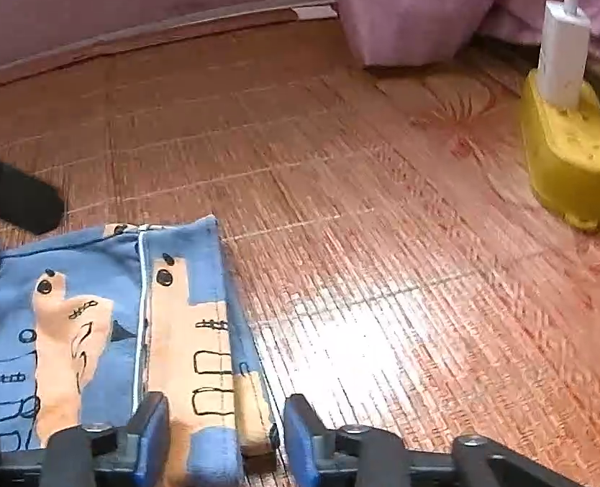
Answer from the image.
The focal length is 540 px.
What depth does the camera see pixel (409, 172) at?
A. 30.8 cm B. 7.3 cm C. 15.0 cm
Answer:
A.
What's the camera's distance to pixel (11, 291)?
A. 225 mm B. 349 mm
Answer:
A.
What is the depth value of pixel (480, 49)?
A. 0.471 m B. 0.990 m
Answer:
A.
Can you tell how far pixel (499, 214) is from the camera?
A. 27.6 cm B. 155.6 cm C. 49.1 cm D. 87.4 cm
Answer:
A.
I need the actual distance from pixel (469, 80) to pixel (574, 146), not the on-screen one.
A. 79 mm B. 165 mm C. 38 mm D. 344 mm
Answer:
B.
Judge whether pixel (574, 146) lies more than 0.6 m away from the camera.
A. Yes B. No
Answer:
B.
